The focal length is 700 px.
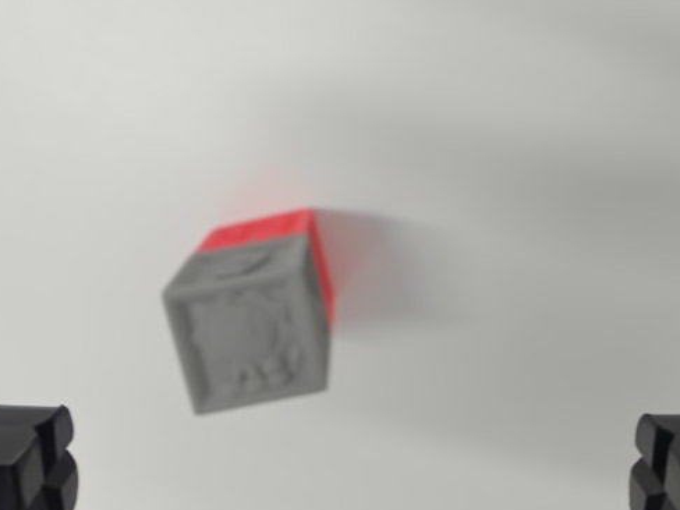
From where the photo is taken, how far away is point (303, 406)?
40.1 centimetres

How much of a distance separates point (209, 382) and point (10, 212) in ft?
0.548

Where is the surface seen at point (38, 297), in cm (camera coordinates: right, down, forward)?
(-16.1, 2.3, 38.7)

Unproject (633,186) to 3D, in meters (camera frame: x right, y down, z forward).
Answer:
(0.153, -0.036, 0.363)

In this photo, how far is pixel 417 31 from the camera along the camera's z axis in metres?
0.346

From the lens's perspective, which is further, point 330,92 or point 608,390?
point 608,390

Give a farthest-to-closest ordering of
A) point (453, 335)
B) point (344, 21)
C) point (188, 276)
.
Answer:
1. point (453, 335)
2. point (344, 21)
3. point (188, 276)

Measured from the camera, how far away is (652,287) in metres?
0.377

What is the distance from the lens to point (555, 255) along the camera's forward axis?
37.4 centimetres

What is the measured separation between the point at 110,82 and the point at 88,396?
0.565 feet

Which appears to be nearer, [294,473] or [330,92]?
[330,92]

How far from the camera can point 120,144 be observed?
364 millimetres

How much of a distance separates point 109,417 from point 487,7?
0.299 m

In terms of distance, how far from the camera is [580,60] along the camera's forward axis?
1.140 ft

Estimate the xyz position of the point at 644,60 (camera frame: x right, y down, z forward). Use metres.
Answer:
(0.152, -0.097, 0.346)

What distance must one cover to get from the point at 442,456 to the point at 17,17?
321mm

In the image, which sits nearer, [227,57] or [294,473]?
[227,57]

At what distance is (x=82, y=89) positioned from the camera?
1.173 ft

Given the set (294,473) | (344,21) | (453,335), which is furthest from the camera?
(294,473)

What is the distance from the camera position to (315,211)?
372mm

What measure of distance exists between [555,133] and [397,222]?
0.093 m

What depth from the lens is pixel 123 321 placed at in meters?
0.390

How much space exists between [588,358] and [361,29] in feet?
0.708
